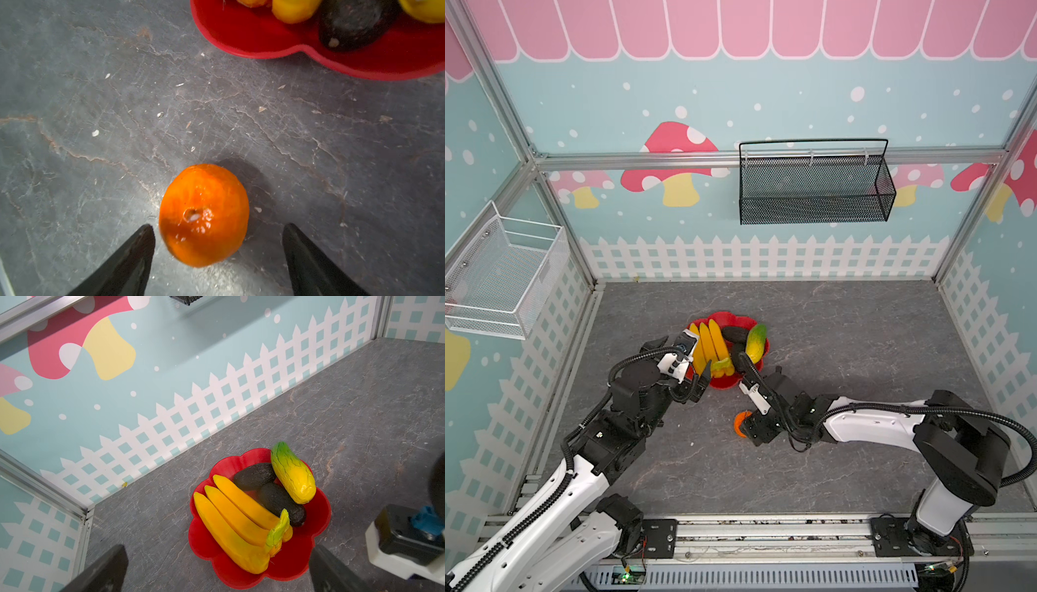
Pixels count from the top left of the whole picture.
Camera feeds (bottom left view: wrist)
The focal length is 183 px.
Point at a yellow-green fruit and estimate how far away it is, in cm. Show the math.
Location: (293, 474)
Edges: (274, 445), (311, 499)
Size in the image = √((311 − 274)² + (499 − 445)²) = 65 px
Actual size ≈ 11.4 cm
Depth = focal length × actual size / size in the image = 183 × 11.4 / 65 = 32.1 cm
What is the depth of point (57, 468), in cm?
51.9
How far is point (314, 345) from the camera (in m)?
0.62
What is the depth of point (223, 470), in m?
0.43
